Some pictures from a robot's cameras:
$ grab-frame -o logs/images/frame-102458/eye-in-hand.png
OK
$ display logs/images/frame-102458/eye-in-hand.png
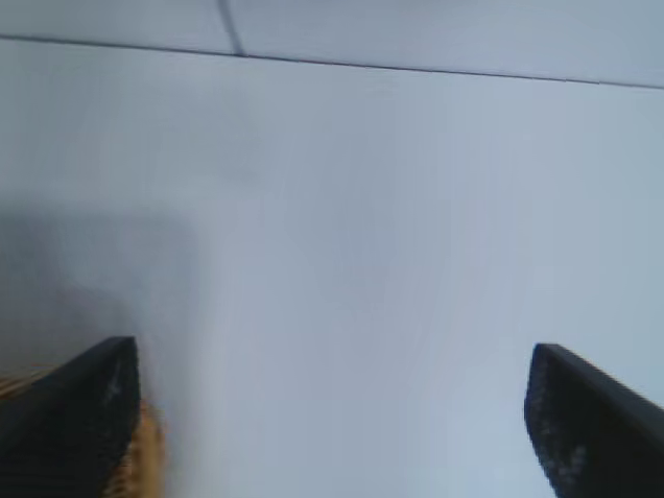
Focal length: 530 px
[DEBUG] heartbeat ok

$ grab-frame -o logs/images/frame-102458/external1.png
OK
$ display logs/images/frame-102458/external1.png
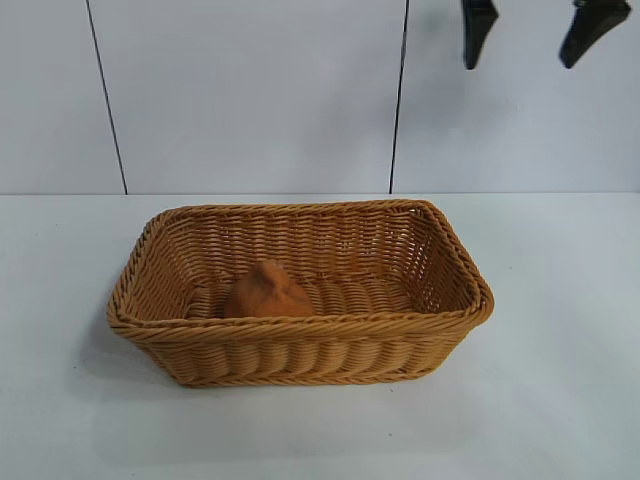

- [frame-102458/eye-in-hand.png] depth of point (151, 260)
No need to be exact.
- 34 cm
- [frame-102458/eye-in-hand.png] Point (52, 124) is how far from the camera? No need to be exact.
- 34 cm
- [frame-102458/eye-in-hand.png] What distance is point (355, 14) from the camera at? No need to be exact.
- 30 cm
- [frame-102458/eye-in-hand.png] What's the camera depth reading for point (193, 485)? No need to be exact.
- 33 cm
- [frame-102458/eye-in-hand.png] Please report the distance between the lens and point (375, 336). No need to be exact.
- 34 cm
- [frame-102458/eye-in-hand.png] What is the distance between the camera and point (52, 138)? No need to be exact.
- 34 cm
